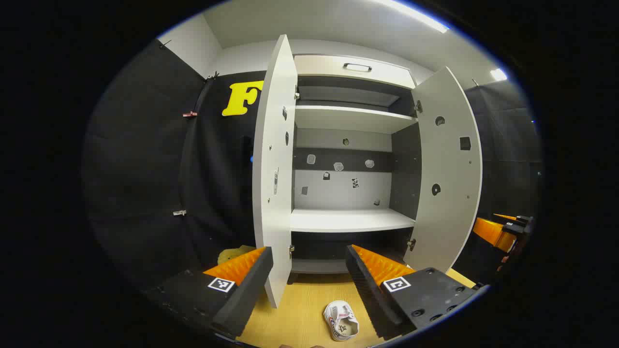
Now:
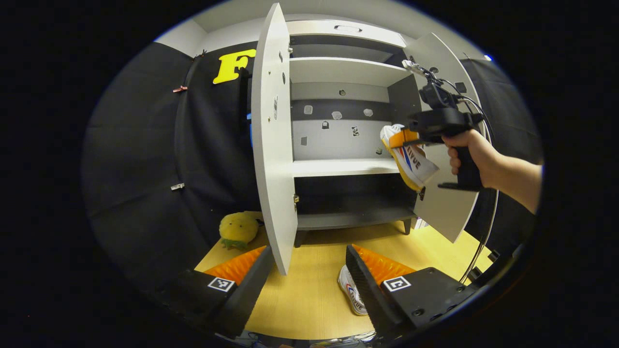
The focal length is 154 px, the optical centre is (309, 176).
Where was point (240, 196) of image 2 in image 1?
[239, 233]
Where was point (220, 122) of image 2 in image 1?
[226, 157]
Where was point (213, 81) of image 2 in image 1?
[223, 112]
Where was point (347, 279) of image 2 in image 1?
[331, 313]
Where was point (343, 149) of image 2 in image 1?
[341, 198]
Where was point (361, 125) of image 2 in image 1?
[361, 177]
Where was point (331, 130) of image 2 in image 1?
[331, 181]
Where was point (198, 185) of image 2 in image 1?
[199, 214]
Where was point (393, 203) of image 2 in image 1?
[384, 251]
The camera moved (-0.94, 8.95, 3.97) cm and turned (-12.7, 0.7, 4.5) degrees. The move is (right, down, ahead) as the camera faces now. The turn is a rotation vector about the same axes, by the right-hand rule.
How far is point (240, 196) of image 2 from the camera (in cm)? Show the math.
Match in image 1: (239, 233)
Lens distortion: too large to triangulate
Depth ≈ 85.6 cm
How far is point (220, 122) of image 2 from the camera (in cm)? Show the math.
Match in image 1: (226, 157)
Lens distortion: too large to triangulate
Depth ≈ 73.3 cm
